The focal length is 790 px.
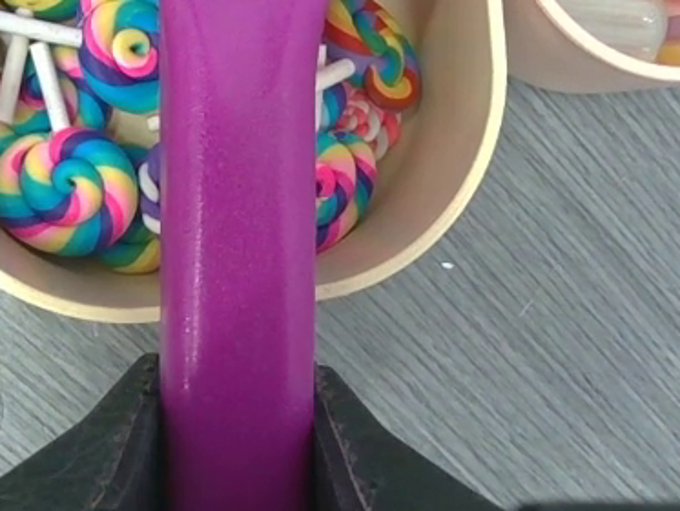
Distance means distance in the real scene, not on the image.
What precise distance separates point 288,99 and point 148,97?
0.048 m

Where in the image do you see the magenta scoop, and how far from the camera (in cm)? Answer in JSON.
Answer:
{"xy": [239, 166], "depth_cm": 11.0}

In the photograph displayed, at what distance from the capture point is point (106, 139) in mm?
146

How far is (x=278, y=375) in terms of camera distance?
11.0 centimetres

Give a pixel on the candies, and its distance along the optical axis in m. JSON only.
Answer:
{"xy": [59, 190], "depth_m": 0.144}

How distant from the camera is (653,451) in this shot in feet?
0.677

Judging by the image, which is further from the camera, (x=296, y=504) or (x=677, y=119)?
(x=677, y=119)

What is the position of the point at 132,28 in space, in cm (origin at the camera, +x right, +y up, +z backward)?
(-4.0, 4.3, -14.8)

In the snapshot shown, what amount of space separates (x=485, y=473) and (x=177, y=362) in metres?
0.110

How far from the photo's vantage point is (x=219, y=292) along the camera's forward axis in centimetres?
10.9

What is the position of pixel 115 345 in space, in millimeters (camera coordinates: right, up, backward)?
(-49, -20, -168)

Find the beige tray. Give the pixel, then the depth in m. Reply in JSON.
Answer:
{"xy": [93, 300], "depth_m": 0.127}

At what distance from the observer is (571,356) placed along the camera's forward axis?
19.8 cm

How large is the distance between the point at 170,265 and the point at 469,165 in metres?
0.058

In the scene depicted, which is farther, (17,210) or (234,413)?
(17,210)

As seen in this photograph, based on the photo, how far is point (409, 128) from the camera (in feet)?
0.547

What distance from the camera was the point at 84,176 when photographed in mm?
144

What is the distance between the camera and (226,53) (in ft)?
0.363

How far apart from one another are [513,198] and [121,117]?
0.092 metres

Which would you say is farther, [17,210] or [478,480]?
[478,480]
